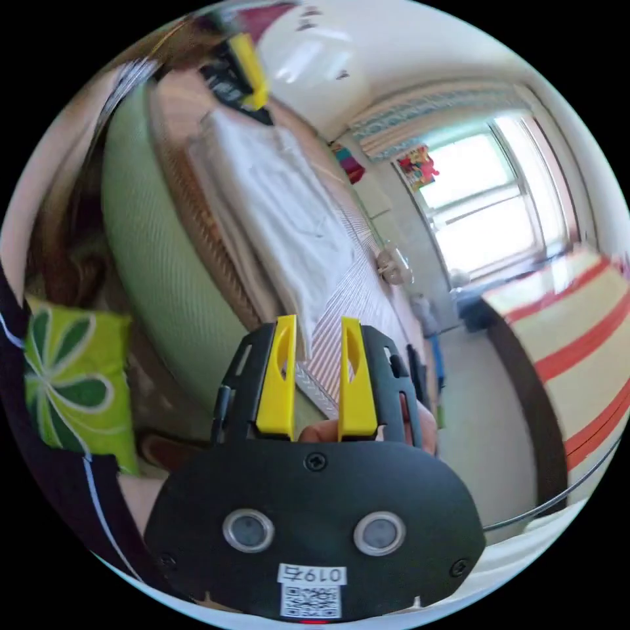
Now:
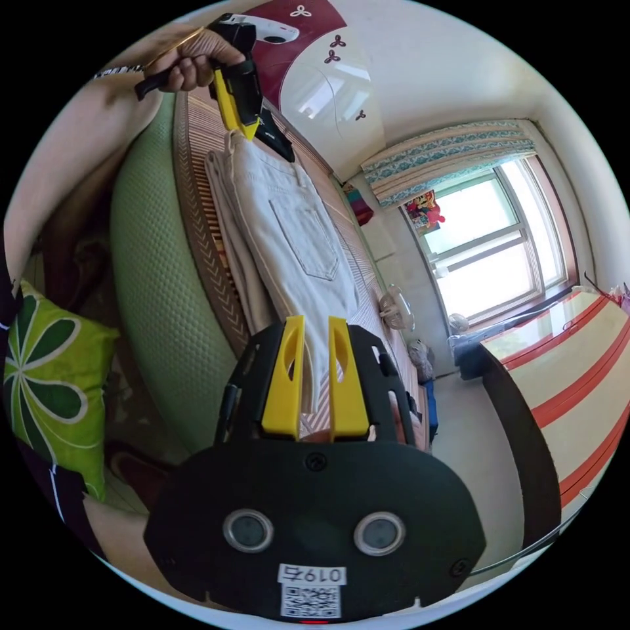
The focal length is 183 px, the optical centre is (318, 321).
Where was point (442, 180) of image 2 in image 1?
[434, 135]
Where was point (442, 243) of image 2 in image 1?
[438, 198]
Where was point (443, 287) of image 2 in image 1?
[441, 240]
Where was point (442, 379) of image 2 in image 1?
[447, 333]
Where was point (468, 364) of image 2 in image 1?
[472, 317]
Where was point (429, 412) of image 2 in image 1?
[436, 365]
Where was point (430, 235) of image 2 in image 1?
[425, 189]
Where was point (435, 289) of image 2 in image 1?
[433, 243]
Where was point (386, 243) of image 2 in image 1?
[380, 200]
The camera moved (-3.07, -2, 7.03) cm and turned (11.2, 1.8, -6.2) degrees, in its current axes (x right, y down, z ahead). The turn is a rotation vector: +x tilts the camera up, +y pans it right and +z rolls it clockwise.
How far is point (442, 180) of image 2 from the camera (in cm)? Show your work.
Same point in image 1: (434, 135)
Lens distortion: too large to triangulate
Estimated depth ≈ 205.5 cm
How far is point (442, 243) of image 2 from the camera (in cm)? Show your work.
Same point in image 1: (438, 198)
Lens distortion: too large to triangulate
Estimated depth ≈ 260.5 cm
